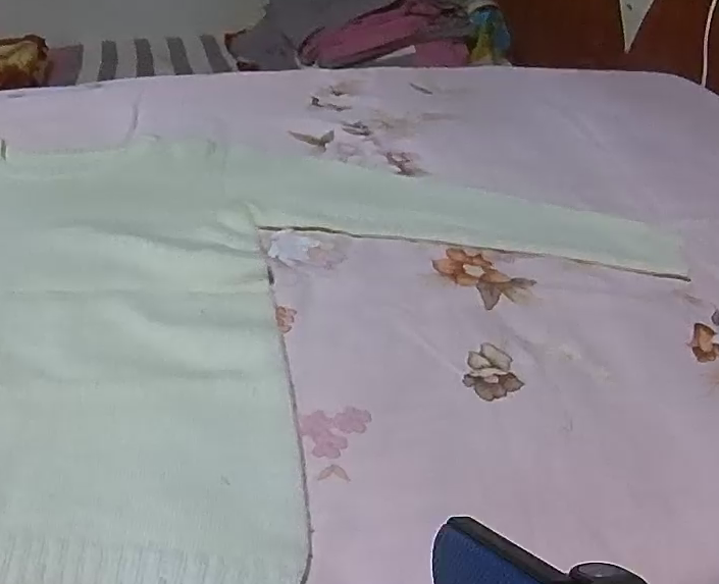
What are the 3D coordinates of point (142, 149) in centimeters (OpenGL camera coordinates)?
(-20.2, 13.8, -69.1)

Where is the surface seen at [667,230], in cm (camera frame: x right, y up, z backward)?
(27.5, 5.6, -63.2)

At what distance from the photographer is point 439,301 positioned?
50.0 centimetres

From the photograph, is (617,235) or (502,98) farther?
(502,98)

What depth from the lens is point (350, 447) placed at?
0.374 meters

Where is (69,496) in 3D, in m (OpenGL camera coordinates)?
(-0.131, -0.095, -0.322)

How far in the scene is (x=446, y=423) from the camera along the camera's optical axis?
39.8 centimetres

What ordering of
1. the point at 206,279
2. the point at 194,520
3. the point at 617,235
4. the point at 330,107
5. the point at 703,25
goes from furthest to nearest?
the point at 703,25 > the point at 330,107 > the point at 617,235 > the point at 206,279 > the point at 194,520

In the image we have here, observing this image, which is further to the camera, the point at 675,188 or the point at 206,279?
the point at 675,188

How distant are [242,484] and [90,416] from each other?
9.2 cm

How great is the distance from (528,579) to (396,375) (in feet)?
1.068

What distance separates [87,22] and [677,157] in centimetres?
185.9

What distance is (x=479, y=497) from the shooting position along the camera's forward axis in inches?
13.93

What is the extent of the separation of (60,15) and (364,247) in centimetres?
191.8

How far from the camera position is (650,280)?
0.554m

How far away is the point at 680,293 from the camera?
542 mm

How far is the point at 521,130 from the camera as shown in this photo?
2.692 ft

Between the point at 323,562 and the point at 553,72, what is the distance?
2.962ft

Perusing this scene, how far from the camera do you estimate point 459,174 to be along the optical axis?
0.702m

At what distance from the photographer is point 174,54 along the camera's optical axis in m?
2.005

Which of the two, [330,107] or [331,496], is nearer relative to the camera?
[331,496]

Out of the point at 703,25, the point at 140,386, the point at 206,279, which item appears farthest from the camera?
the point at 703,25

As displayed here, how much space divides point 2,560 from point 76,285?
0.741ft
